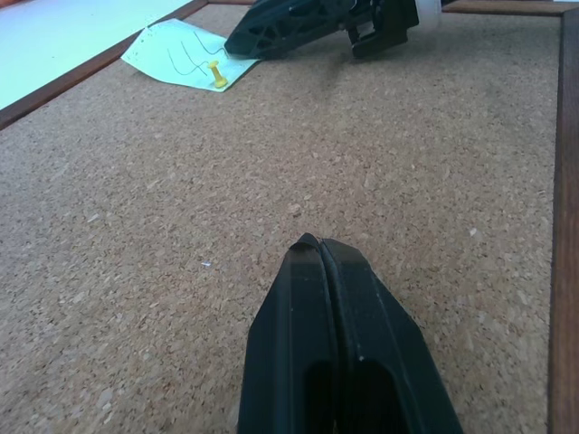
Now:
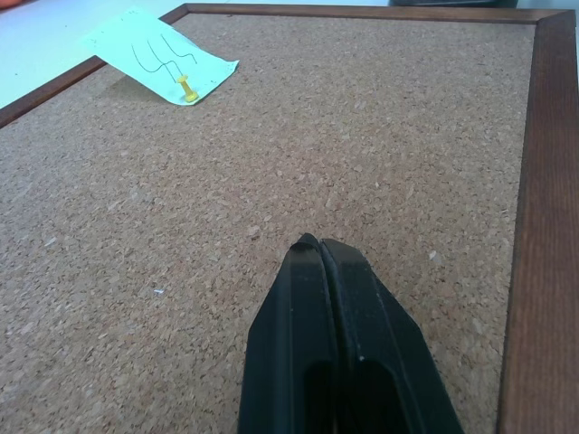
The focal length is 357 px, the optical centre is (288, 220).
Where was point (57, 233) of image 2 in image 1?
[99, 210]
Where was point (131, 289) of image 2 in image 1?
[178, 262]
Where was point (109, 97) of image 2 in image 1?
[137, 82]
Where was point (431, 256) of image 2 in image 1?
[471, 233]
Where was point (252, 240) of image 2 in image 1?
[294, 218]
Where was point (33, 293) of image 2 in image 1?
[81, 265]
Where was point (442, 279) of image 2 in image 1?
[485, 255]
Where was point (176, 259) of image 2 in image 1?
[220, 235]
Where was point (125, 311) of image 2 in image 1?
[174, 282]
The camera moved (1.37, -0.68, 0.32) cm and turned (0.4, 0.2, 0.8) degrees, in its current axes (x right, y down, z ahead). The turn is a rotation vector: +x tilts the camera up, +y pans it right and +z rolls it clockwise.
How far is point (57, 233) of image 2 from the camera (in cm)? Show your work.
Same point in image 1: (99, 210)
Lens distortion: small
Without the rotation = (99, 210) rotated by (-0.4, -0.2, -0.8) degrees = (97, 215)
Disparity in x = 97 - 57 = 40 px
Pixels from centre = 97 - 288 = -191 px
Depth = (focal length * move right - pixels from centre * move ahead) / disparity = (357 * 1.37 - (-191) * 0.32) / 40 = (489.09 - (-61.12)) / 40 = 550.21 / 40 = 13.8 cm
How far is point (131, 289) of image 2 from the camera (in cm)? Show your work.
Same point in image 1: (178, 262)
Lens distortion: small
Without the rotation = (178, 262) rotated by (-0.4, -0.2, -0.8) degrees = (177, 266)
Disparity in x = 177 - 131 = 46 px
Pixels from centre = 177 - 288 = -111 px
Depth = (focal length * move right - pixels from centre * move ahead) / disparity = (357 * 1.37 - (-111) * 0.32) / 46 = (489.09 - (-35.52)) / 46 = 524.61 / 46 = 11.4 cm
